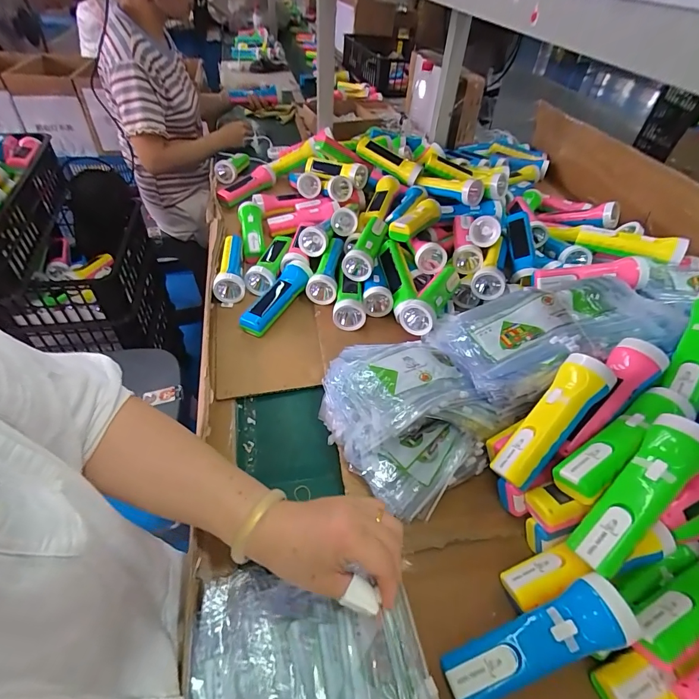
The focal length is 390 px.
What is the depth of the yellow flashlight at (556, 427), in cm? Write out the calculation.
Edges: (600, 361), (501, 477)
Actual size ≈ 17.1 cm
Size in pixels = sqrt((600 - 501)^2 + (477 - 361)^2) = 153 px
Depth = focal length * actual size / size in pixels = 390 * 17.1 / 153 = 43.6 cm
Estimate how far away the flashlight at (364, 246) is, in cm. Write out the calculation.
Edges: (377, 216), (352, 281)
Actual size ≈ 12.9 cm
Size in pixels = sqrt((377 - 352)^2 + (281 - 216)^2) = 70 px
Depth = focal length * actual size / size in pixels = 390 * 12.9 / 70 = 71.9 cm
